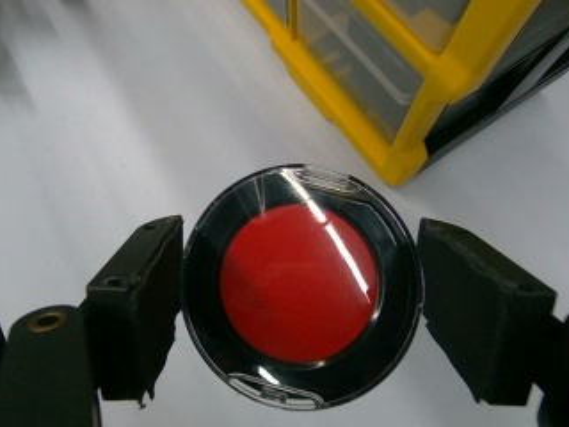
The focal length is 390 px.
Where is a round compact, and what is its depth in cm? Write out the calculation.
Location: (304, 285)
Edges: (182, 287), (422, 287)
Size in the image = 422 − 182 = 240 px
Physical size ≈ 5.1 cm
Depth = focal length × physical size / size in the image = 390 × 5.1 / 240 = 8.3 cm
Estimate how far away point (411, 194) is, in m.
0.276
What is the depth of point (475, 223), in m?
0.266
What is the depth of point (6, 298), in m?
0.282
